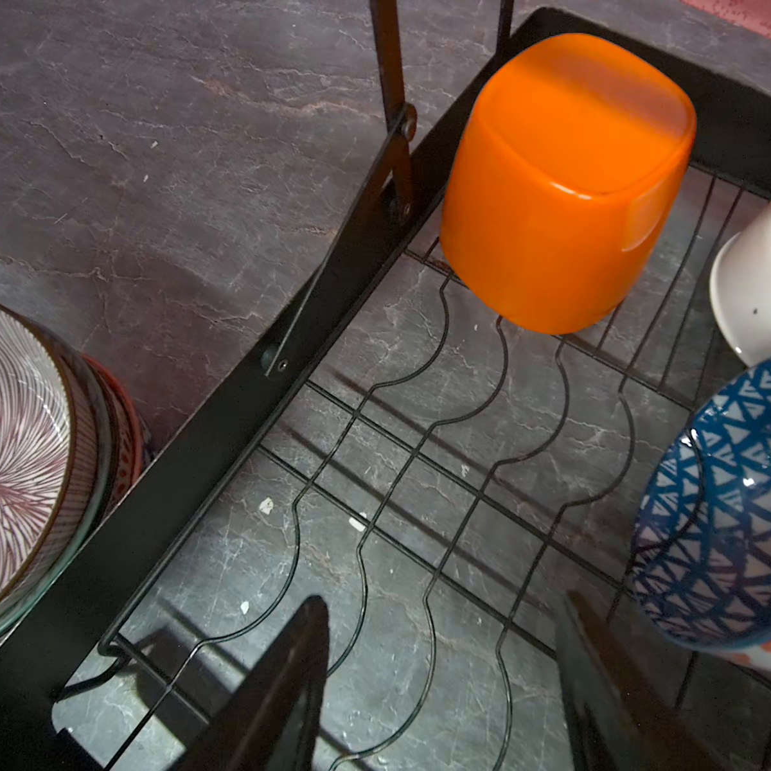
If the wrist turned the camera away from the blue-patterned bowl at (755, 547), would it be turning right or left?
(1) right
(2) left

(2) left

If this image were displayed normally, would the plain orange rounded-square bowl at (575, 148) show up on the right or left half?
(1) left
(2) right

(2) right

